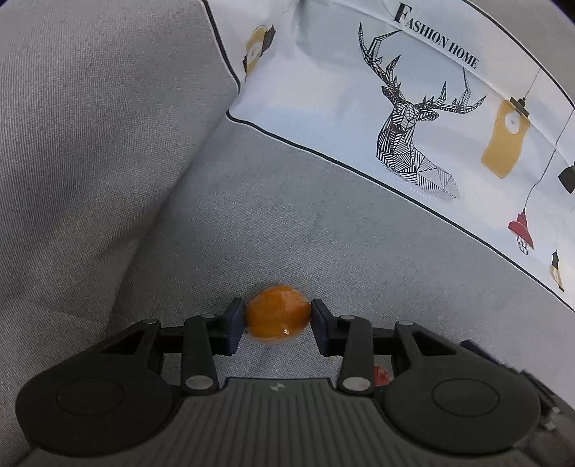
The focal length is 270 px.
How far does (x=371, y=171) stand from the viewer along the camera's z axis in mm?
264

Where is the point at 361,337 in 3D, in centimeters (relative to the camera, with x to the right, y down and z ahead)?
(2.9, 3.4, 8.7)

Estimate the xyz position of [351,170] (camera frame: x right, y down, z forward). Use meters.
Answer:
(0.073, -0.071, 0.258)

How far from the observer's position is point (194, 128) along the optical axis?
17.1 cm

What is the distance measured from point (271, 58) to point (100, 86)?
23.1cm

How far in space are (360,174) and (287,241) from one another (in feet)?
0.377

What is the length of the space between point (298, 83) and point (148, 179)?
0.759ft

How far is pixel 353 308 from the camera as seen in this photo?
0.636 feet

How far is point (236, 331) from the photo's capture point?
0.368ft

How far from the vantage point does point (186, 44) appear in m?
0.129

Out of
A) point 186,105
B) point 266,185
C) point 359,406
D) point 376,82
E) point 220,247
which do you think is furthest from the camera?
point 376,82

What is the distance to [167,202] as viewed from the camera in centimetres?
19.8

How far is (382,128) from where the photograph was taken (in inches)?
11.43

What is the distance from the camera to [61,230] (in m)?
0.096

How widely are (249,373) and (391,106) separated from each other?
0.325 meters

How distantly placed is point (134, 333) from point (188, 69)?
0.157m

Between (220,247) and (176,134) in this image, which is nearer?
(176,134)

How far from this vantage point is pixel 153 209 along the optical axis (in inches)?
6.14

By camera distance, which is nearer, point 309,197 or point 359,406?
point 359,406

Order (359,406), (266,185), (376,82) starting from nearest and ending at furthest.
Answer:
(359,406) < (266,185) < (376,82)

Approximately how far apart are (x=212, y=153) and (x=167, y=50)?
0.111 meters

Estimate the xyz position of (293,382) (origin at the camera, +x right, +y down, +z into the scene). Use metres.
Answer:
(0.003, 0.036, 0.062)

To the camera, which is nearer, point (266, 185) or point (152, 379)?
point (152, 379)
